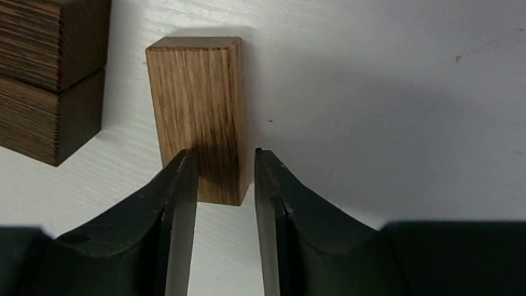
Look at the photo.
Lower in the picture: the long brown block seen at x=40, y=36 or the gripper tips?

the gripper tips

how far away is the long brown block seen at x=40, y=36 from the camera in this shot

0.133 metres

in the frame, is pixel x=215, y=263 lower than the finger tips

yes

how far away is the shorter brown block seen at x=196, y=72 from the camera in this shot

0.135 metres

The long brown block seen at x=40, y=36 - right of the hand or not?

no

